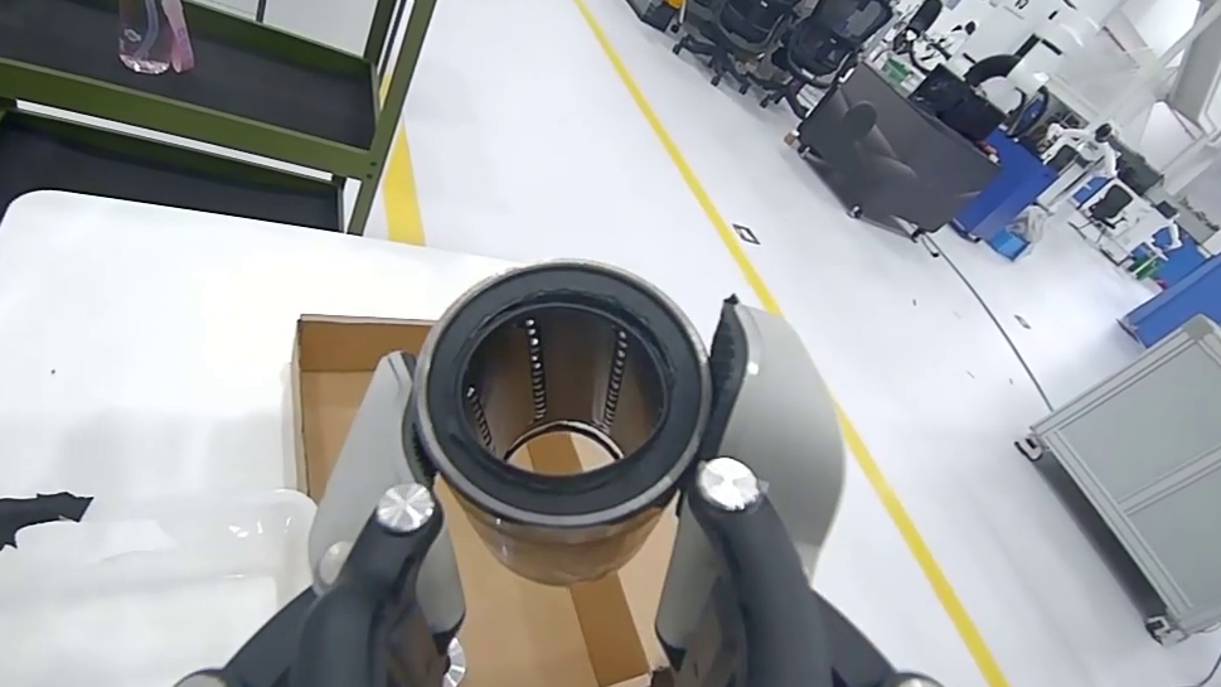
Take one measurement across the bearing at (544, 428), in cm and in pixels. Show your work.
Real size ≈ 5.1 cm
Opposite edges: (455, 494), (688, 323)
Apparent size = √((688 − 455)² + (494 − 323)²) = 289 px
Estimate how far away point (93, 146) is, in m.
1.074
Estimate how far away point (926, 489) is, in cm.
190.0
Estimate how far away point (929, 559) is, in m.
1.683
